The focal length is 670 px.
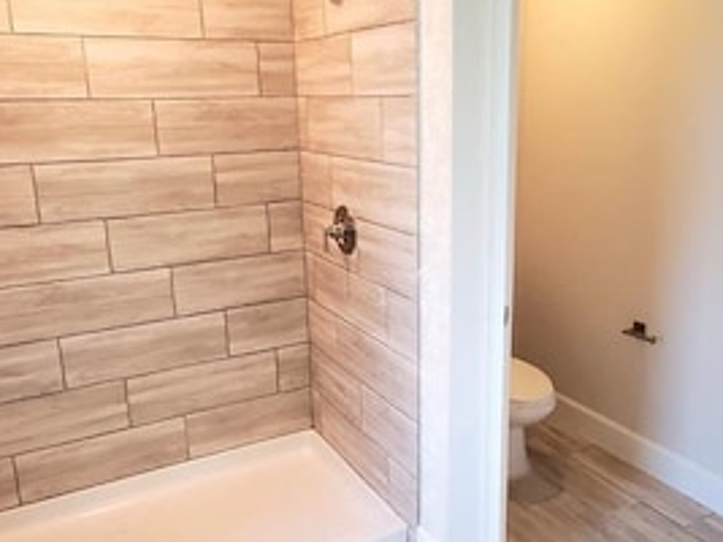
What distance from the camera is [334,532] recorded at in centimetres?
231

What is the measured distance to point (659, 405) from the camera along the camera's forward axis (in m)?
2.59

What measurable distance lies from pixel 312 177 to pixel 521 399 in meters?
1.13

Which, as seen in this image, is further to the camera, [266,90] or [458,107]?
[266,90]

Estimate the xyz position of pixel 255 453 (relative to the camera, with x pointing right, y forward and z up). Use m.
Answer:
(-0.43, 2.76, -0.75)

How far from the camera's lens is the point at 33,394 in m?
2.36

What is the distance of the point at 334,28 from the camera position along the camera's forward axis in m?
2.19

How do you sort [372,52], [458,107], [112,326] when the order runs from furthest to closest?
[112,326]
[372,52]
[458,107]

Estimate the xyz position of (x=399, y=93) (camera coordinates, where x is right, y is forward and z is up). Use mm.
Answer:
(112, 1893, 507)

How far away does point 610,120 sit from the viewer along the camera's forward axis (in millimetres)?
2532

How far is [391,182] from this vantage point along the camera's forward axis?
6.61 ft

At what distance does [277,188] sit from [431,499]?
126 cm

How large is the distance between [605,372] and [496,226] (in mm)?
1383

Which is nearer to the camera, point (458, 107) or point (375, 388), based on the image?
point (458, 107)

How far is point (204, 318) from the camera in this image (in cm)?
256

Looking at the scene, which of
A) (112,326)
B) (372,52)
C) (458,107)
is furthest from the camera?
(112,326)

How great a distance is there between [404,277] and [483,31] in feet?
2.49

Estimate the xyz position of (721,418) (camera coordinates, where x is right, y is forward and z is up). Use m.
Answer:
(1.30, 2.36, -0.53)

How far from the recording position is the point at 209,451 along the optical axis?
106 inches

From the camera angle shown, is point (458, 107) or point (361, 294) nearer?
point (458, 107)

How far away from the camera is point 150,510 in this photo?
2514mm

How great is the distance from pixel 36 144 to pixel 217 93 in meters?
0.61

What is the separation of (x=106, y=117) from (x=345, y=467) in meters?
1.54
